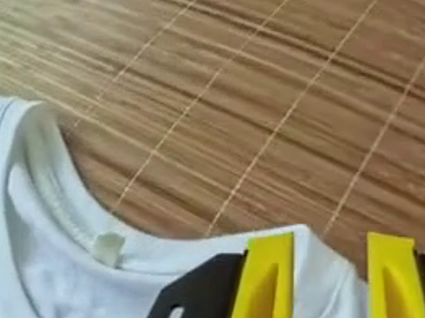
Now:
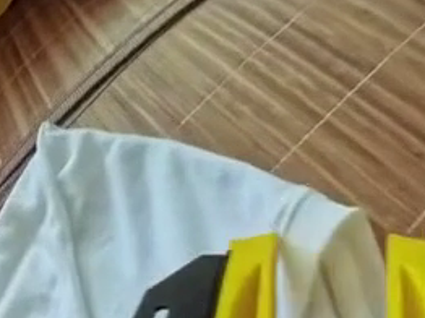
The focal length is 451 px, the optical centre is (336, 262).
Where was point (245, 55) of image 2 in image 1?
out of view
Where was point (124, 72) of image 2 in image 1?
out of view
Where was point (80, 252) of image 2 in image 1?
out of view
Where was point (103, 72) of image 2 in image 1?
out of view
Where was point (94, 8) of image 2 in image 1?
out of view
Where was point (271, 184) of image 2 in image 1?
out of view
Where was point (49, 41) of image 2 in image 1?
out of view
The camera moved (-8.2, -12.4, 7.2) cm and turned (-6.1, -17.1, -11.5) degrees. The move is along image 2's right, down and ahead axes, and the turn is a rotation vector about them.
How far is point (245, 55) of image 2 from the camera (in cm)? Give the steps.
Match in image 1: out of view, so can't triangulate
Depth by eye ≈ 22.0 cm
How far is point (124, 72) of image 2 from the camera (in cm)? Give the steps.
Match in image 1: out of view, so can't triangulate
Depth by eye ≈ 23.3 cm
